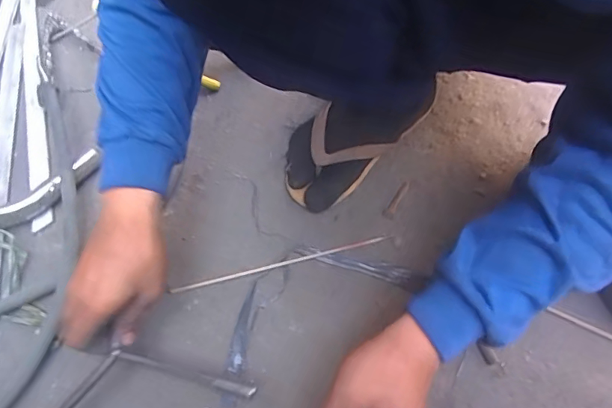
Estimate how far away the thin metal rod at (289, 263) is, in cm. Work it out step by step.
Edges: (167, 293), (388, 237)
Physical size ≈ 25.3 cm
Size in the image = √((388 − 167)² + (293 − 237)²) = 228 px
Focal length ≈ 440 px
Depth = focal length × physical size ÷ size in the image = 440 × 25.3 ÷ 228 = 48.8 cm
